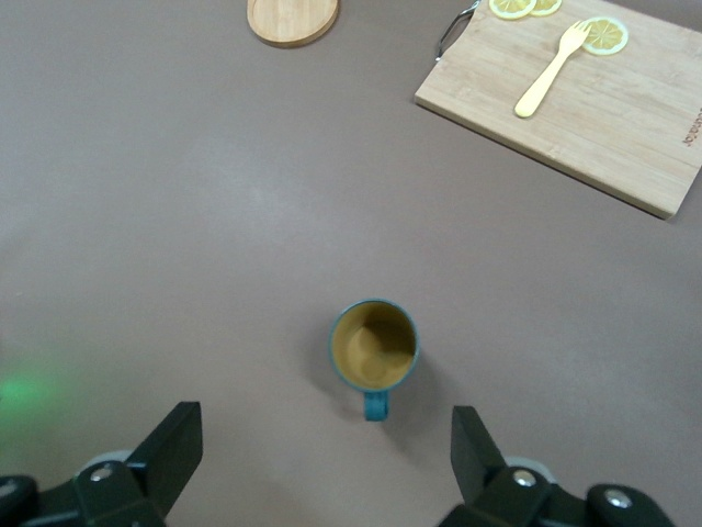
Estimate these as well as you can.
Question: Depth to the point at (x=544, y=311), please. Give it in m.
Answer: Estimated at 0.460 metres.

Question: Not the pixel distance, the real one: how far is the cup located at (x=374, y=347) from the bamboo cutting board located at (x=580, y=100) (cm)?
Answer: Around 38.5 centimetres, point to point.

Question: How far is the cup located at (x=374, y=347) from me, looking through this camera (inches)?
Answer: Somewhere near 17.8 inches.

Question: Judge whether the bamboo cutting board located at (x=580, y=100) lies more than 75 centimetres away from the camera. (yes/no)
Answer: No.

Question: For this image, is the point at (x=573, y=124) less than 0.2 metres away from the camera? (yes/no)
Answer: No.

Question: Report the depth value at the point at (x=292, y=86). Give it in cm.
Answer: It's about 59.2 centimetres away.

